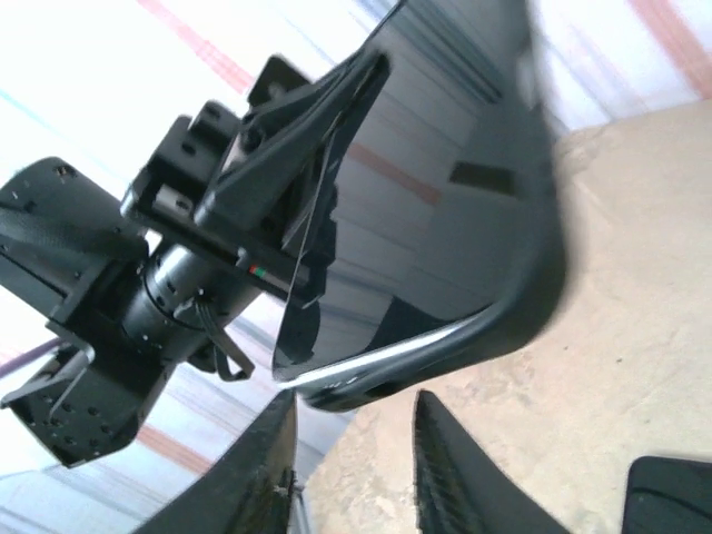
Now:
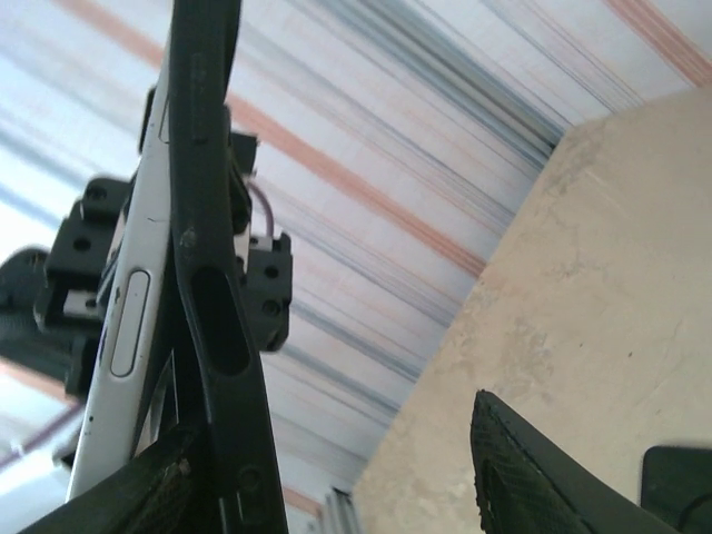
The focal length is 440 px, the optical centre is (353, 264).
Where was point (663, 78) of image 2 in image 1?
[670, 86]
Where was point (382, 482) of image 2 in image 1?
[338, 478]
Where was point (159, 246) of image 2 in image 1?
moved
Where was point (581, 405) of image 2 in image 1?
[562, 410]
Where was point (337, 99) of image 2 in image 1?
hidden
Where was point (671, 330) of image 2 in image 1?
[665, 338]
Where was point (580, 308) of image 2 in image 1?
[566, 311]
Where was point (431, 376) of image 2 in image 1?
hidden
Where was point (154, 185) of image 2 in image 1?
moved
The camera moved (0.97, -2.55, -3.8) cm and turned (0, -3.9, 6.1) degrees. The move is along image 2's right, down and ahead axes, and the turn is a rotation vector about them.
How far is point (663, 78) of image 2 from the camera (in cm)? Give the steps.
Same point in image 1: (670, 86)
Lens distortion: small
Corrected for the turn = (670, 86) rotated by (0, 3.9, -6.1) degrees = (695, 41)
Parallax in y = 41 - 78 = -37 px
Pixels from centre = 41 - 264 = -223 px
Depth = (focal length * move down - pixels from centre * move ahead) / parallax = (440 * (-2.55) - (-223) * (-3.8)) / (-37) = (-1122 - 847.4) / (-37) = -1969.4 / (-37) = 53.2 cm
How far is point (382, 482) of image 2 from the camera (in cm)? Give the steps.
Same point in image 1: (338, 478)
Lens distortion: small
Corrected for the turn = (338, 478) rotated by (0, 3.9, -6.1) degrees = (391, 477)
Parallax in x = 391 - 382 = 9 px, too small to triangulate
Depth: about 65.1 cm
